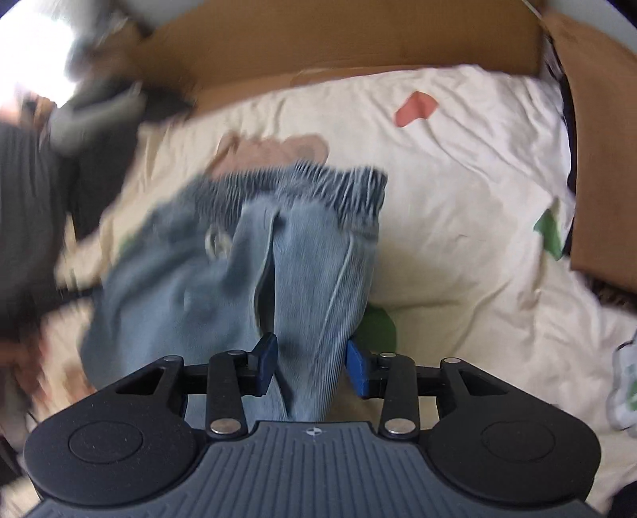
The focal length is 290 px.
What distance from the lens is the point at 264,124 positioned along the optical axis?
0.429 metres

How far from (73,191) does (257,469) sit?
29.59 inches

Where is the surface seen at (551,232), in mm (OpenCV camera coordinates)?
(234, -36, 222)

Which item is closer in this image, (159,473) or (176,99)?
(159,473)

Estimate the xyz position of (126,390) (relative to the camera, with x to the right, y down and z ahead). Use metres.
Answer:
(-0.054, 0.035, 0.066)

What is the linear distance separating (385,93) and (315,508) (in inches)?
18.04

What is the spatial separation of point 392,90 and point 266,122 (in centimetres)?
20.5

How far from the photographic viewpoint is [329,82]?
0.426 meters

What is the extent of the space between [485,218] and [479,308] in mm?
94

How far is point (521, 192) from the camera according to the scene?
0.249 m

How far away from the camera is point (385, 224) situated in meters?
0.302

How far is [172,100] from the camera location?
0.582 metres

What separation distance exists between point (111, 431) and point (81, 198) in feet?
2.219

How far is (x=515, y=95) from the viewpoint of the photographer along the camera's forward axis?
0.282 meters

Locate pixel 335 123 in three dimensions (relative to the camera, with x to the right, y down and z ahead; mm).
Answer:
(28, -204, 379)

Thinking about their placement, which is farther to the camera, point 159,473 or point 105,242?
point 105,242

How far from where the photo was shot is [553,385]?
0.183 metres

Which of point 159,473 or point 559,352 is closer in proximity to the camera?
point 159,473

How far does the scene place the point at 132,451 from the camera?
0.041 metres

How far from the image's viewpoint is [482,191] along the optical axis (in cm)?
27.3

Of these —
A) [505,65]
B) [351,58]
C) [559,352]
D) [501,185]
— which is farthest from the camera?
[351,58]

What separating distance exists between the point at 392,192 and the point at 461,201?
3.03 inches

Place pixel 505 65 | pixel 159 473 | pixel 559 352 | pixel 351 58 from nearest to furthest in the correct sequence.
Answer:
pixel 159 473 → pixel 559 352 → pixel 505 65 → pixel 351 58
